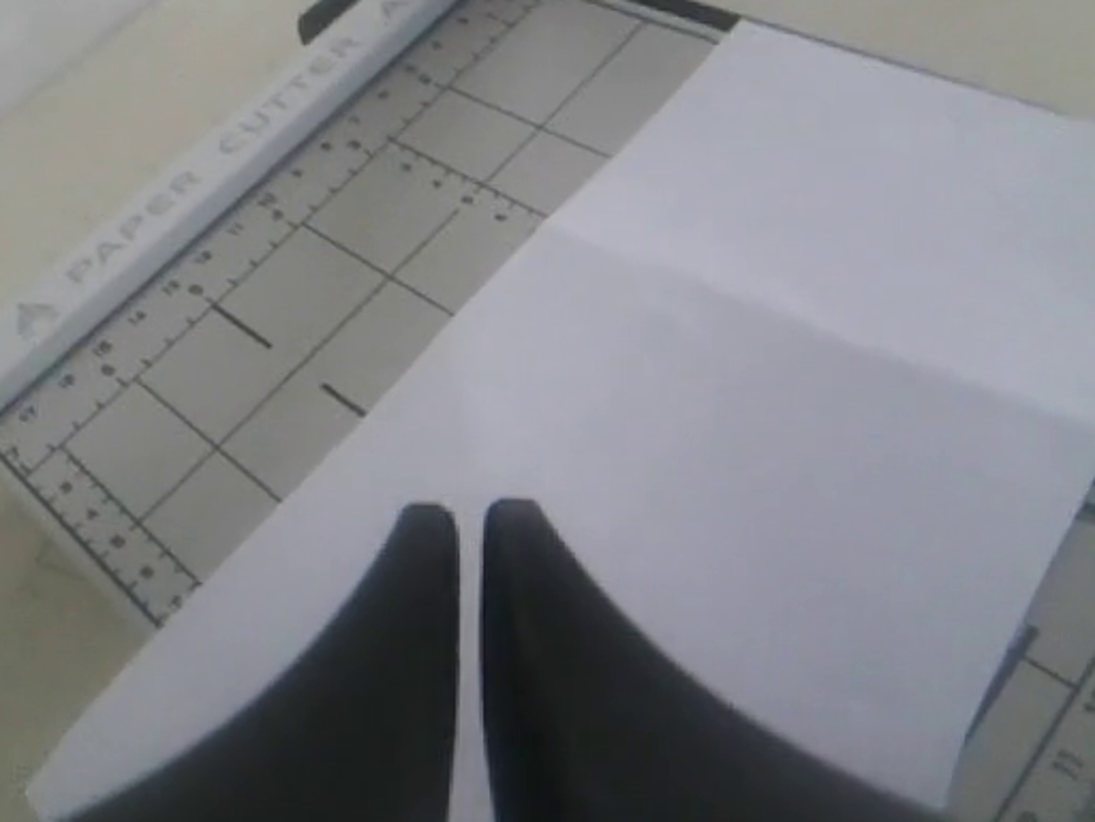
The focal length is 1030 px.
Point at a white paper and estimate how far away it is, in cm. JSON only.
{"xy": [807, 375], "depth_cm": 17.9}
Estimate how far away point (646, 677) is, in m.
0.08
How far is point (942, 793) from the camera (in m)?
0.14
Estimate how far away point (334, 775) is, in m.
0.07
